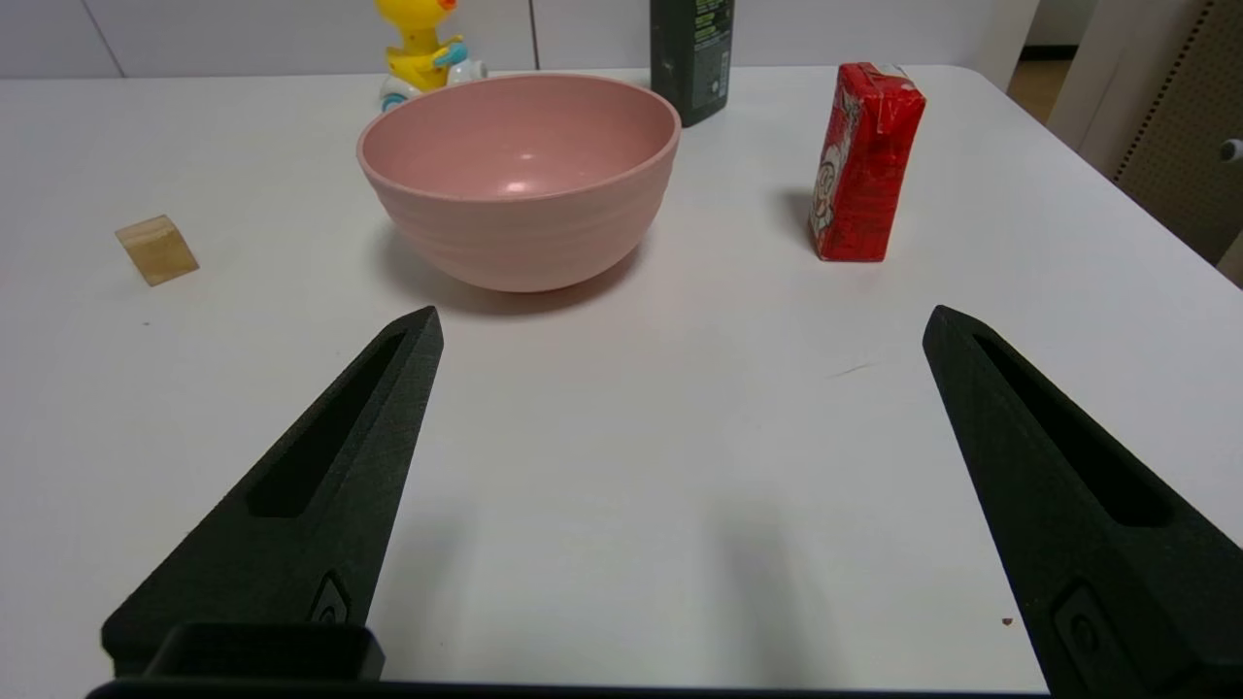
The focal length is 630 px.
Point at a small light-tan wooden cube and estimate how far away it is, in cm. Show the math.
Location: (156, 250)
Endpoints: (141, 222), (172, 278)
Apparent size = √((172 - 141)² + (278 - 222)²) = 64 px
Real size ≈ 3.2 cm
Depth = focal length · real size / apparent size = 630 · 3.2 / 64 = 31.5 cm
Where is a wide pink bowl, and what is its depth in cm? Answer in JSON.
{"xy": [519, 180], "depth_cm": 36.7}
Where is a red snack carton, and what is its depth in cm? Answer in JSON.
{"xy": [862, 163], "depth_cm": 29.8}
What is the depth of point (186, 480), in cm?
23.9
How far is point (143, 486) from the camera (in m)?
0.24
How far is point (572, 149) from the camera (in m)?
0.36
